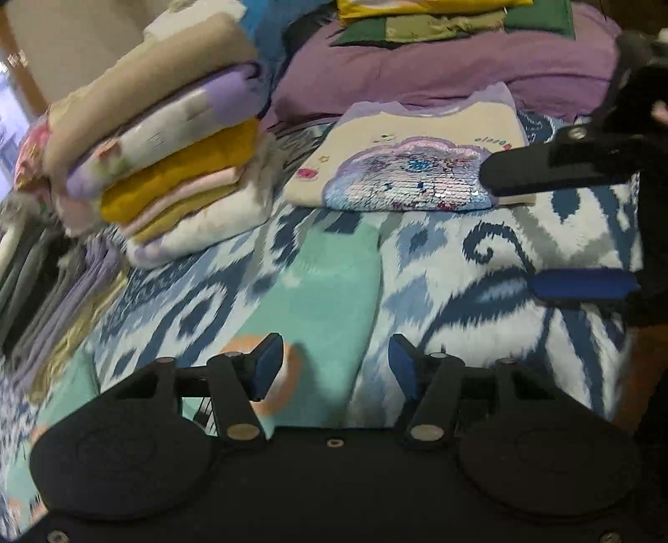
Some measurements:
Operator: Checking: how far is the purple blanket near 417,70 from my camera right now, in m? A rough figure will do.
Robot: 0.36 m
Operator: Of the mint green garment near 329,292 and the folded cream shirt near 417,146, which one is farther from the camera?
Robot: the folded cream shirt
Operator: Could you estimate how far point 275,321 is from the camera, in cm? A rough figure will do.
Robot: 20 cm
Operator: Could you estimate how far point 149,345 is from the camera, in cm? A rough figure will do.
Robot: 24 cm
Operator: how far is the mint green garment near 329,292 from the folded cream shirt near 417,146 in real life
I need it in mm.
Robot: 150 mm
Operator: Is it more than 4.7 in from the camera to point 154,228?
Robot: yes
